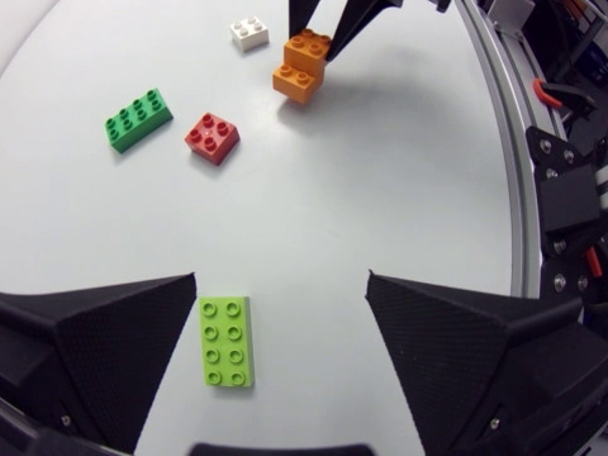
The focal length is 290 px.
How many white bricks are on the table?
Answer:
There is one white brick on the table.
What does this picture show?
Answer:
A white table seen from above a gripper's two dark fingers, with lime, green, red and white toy bricks lying on it and some orange bricks held by another black gripper near the top.
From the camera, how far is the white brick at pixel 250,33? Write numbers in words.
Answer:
Twenty-four centimetres.
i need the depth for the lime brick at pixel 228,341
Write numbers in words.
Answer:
Seventeen centimetres.
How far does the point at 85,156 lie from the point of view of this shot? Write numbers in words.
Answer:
Twenty-two centimetres.
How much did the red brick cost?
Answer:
The photo doesn't show what the red brick cost, so I can't tell.
